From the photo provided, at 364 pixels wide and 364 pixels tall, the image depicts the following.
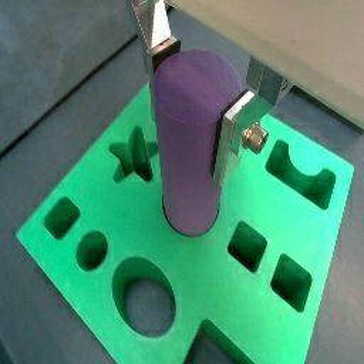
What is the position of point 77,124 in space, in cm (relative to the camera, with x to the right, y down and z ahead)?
(-13.8, -6.1, 30.5)

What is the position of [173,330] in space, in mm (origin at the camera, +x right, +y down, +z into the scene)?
(-3, 79, 158)

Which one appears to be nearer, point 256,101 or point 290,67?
point 290,67

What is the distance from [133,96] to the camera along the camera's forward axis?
32.7cm

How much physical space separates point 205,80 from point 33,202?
9.27 inches

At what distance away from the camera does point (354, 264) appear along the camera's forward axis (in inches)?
8.86

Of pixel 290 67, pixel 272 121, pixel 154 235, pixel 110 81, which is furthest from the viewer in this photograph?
pixel 110 81

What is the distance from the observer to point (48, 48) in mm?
304

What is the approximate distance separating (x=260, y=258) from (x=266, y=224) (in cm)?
2.3

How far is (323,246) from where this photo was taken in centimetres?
18.3

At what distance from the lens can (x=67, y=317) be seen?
205 mm

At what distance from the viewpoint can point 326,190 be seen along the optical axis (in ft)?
0.718

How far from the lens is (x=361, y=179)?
0.875 ft

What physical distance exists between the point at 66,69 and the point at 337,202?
0.356 metres

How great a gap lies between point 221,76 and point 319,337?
0.197 meters

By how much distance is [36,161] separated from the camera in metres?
0.281

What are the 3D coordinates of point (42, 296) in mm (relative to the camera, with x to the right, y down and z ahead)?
(-132, 82, 214)

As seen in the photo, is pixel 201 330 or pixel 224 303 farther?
pixel 201 330

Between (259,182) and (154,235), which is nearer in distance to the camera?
(154,235)

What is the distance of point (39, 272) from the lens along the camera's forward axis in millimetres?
223

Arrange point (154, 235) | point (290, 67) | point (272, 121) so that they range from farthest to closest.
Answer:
1. point (272, 121)
2. point (154, 235)
3. point (290, 67)

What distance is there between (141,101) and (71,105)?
13.0cm

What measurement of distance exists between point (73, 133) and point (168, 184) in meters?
0.208
